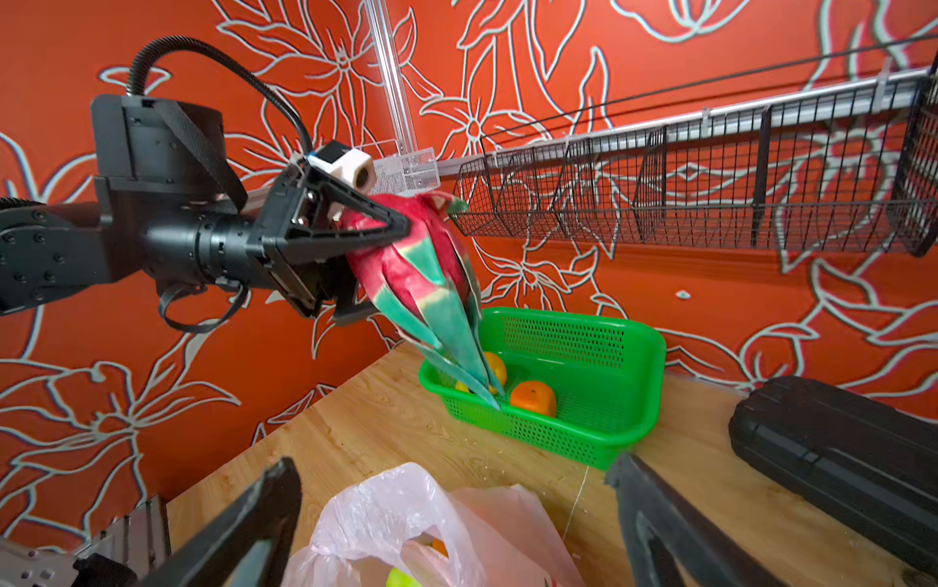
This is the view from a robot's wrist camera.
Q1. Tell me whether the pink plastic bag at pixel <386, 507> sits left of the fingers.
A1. Yes

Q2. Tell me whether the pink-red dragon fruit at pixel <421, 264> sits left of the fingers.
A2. Yes

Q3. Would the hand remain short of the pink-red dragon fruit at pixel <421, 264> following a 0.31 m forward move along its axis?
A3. No

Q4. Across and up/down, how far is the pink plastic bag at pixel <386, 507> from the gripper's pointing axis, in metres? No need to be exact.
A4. Left by 0.06 m, down by 0.22 m.

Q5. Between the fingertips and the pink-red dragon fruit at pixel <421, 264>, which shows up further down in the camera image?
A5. The fingertips.

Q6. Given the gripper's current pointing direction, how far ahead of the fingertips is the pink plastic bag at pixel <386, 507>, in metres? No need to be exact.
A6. About 0.12 m.

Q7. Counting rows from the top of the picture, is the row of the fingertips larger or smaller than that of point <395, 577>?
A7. Smaller.

